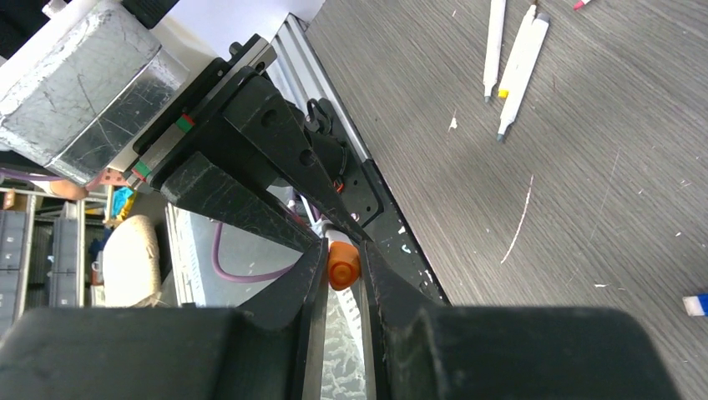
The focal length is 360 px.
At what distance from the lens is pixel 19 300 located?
9.796 feet

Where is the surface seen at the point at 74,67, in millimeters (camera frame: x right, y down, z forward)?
(-63, -31, 81)

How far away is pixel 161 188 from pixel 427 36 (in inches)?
13.86

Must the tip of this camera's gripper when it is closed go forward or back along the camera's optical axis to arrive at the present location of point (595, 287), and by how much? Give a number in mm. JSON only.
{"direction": "forward", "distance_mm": 112}

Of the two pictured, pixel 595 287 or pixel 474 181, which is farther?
pixel 474 181

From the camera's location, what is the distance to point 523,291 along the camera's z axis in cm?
29.7

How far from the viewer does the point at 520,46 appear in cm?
31.5

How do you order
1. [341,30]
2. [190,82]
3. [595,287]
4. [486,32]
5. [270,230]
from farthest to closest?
1. [341,30]
2. [486,32]
3. [595,287]
4. [270,230]
5. [190,82]

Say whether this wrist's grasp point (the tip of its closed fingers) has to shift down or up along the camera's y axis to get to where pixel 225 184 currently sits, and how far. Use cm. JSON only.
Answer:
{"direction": "up", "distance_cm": 2.6}

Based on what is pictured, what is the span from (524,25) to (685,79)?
5.00 inches

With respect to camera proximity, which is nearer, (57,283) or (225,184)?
(225,184)

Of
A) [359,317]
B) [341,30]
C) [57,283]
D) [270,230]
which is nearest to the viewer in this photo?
[270,230]

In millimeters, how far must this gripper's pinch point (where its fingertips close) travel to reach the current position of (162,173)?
77

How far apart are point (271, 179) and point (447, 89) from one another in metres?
0.261

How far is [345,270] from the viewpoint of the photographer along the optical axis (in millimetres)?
126

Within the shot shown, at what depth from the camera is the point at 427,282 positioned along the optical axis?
0.362 meters

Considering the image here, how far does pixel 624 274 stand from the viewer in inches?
9.88

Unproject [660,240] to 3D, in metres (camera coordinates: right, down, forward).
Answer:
(0.209, 0.024, 0.240)

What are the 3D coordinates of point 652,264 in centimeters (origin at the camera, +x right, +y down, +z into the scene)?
(20.5, 4.1, 24.1)

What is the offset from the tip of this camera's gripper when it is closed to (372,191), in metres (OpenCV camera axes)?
(0.030, -0.033, 0.269)

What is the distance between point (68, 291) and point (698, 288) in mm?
4211

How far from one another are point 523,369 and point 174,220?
0.949 meters

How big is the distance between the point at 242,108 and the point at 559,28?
29.2cm

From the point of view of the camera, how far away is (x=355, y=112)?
0.465 metres

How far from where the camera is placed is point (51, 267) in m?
3.319

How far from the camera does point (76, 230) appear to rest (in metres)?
3.657

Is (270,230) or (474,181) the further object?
(474,181)
